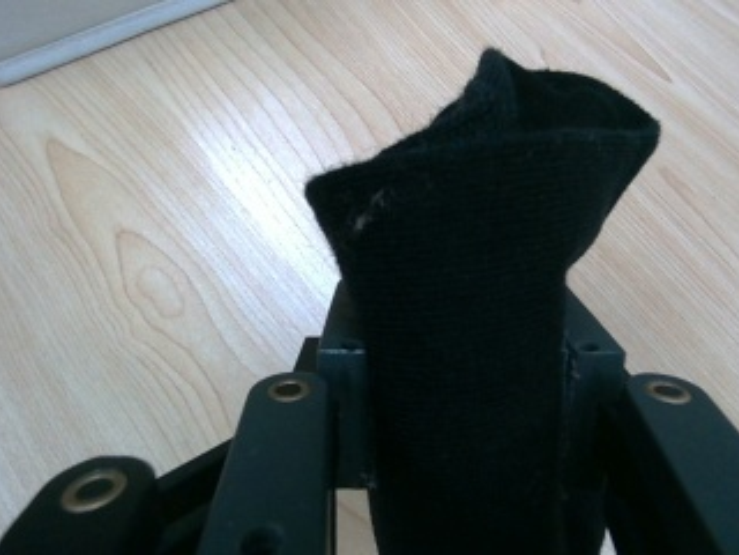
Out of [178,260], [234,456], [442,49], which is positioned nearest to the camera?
[234,456]

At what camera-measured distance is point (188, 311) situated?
199mm

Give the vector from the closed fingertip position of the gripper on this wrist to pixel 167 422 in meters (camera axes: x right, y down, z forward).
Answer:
(-0.088, 0.043, 0.071)

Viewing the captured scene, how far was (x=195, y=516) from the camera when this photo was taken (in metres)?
0.065

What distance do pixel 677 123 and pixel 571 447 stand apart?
0.813 ft

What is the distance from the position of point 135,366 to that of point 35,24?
0.158 m

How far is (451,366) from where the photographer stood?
0.072m

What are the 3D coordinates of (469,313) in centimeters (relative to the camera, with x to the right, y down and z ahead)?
(1.4, 0.5, 6.9)

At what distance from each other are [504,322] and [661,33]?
11.87 inches

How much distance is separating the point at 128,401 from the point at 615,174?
0.177 meters

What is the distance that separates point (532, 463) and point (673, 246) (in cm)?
19.6

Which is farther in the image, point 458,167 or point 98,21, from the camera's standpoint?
point 98,21

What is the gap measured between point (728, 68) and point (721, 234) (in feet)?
0.383

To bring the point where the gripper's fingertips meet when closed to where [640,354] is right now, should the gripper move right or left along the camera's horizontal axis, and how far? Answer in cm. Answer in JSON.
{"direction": "right", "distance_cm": 9.8}

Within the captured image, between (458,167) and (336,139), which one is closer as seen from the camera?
(458,167)

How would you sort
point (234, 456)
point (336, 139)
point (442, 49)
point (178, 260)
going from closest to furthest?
point (234, 456) → point (178, 260) → point (336, 139) → point (442, 49)

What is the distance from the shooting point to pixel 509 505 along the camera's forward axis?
7.6 cm

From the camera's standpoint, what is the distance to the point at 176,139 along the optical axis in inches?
9.04

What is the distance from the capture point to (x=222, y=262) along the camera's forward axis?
20.8cm

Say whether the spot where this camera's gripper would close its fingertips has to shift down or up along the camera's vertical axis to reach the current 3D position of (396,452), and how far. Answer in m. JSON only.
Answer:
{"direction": "down", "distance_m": 0.019}

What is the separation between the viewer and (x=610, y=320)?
209 millimetres

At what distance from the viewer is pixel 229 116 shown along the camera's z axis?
0.776 feet

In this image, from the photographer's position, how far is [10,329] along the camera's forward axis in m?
0.192

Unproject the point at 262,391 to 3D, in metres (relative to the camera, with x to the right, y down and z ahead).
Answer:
(-0.015, 0.017, 0.073)

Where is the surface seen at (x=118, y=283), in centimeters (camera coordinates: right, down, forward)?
(-9.7, 0.2, 20.2)

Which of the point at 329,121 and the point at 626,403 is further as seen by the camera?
the point at 329,121

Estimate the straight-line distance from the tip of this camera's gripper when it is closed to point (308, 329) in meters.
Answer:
0.097
